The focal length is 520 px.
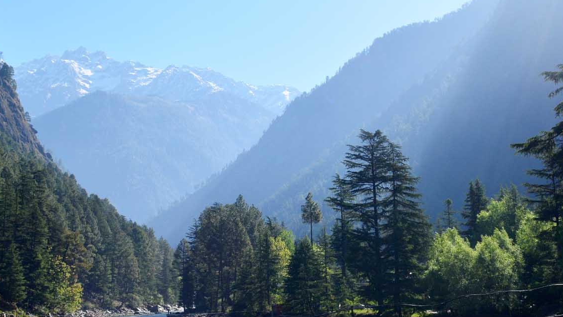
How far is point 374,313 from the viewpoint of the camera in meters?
56.0

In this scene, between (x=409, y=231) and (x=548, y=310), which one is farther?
(x=409, y=231)

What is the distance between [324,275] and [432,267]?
1547 centimetres

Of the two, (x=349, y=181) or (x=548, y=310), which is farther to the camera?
(x=349, y=181)

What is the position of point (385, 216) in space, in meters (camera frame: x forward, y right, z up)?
(55.50, 11.22, -6.19)

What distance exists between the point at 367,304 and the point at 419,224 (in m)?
10.5

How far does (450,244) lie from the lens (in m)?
57.1

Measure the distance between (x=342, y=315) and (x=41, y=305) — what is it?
42.6 m

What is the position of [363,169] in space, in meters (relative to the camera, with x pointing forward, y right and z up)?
(57.66, 9.27, -1.20)

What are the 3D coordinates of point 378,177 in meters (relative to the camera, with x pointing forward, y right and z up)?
(56.73, 10.77, -2.12)

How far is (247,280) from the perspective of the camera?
243 feet

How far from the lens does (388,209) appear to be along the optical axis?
183 ft

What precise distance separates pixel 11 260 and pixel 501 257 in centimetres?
5599

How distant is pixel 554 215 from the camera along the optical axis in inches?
1403

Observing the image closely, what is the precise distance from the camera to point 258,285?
72.7 metres

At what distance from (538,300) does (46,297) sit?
62864 millimetres

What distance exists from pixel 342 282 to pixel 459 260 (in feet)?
52.7

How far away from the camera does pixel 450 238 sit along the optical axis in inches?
2712

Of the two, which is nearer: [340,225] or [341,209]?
[341,209]

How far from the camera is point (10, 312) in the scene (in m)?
63.8

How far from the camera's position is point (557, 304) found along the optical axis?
42.5 meters

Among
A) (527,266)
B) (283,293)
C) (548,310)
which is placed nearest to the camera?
(548,310)

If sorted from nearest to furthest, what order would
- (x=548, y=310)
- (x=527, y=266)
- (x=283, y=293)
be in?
(x=548, y=310) → (x=527, y=266) → (x=283, y=293)
